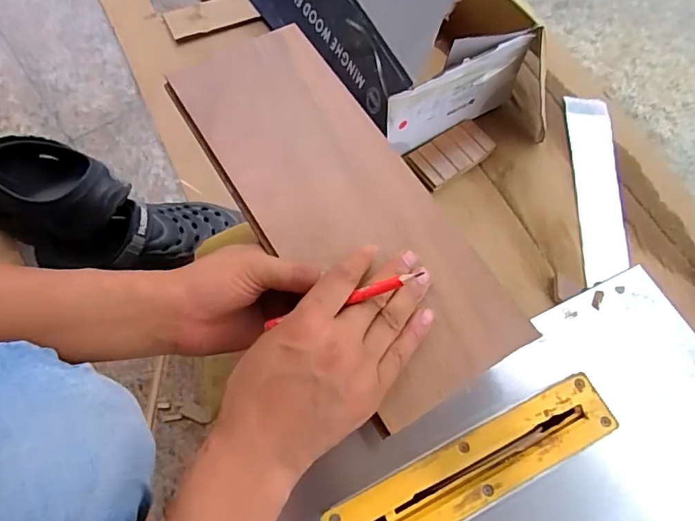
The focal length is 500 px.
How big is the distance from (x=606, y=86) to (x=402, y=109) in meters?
0.42

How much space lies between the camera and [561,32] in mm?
920

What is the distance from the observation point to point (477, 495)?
15.09 inches

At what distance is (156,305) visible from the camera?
35.2cm

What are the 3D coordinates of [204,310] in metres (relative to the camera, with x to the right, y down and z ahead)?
(-0.101, 0.036, 0.356)

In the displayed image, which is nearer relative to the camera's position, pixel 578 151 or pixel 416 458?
pixel 416 458

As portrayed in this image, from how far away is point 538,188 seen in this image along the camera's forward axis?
2.615 ft

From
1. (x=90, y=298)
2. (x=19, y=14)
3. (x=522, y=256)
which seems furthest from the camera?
(x=19, y=14)

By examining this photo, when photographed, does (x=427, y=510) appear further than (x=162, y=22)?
No

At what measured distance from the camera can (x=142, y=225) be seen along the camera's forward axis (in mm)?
655

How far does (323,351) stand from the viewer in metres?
0.31

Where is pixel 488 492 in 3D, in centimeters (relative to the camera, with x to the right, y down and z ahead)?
(10.6, 17.6, 38.5)

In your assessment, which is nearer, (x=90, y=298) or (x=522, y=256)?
(x=90, y=298)

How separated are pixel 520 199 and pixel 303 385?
0.59m

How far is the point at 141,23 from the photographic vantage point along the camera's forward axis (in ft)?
3.01

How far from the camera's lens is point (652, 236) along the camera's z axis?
0.77m

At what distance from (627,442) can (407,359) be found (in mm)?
202

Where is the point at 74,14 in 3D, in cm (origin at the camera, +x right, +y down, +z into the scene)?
(-49.8, -44.9, 90.9)

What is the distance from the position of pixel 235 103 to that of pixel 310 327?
0.23m

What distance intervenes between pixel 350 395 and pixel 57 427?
0.16m

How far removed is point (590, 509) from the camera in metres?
0.38

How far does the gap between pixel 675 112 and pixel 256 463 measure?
90.6 centimetres

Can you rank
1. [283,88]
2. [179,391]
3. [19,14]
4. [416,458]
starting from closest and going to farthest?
[416,458] < [283,88] < [179,391] < [19,14]
